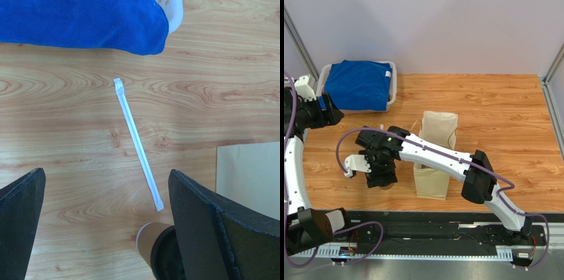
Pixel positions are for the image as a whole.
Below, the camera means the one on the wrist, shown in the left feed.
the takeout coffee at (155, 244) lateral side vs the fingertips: Right
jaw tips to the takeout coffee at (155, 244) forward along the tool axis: 4 centimeters
